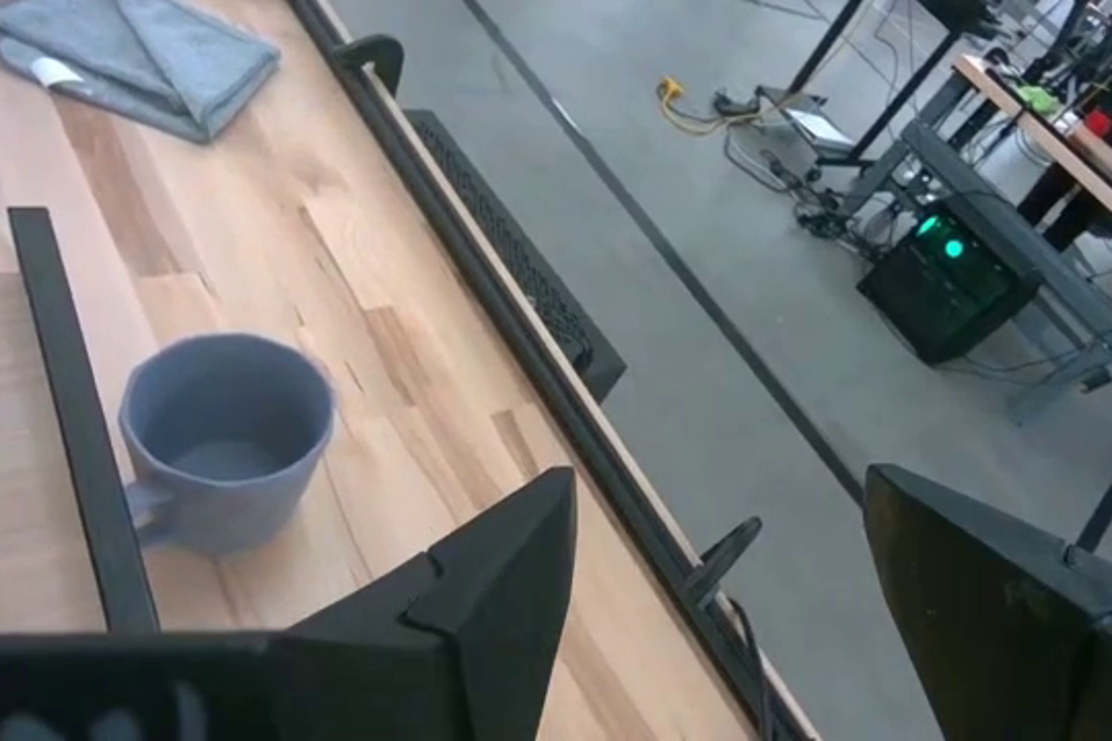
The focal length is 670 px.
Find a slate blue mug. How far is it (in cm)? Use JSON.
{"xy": [227, 410], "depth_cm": 36.3}
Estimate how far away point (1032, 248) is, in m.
2.389
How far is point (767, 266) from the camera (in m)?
2.496
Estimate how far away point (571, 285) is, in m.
1.921
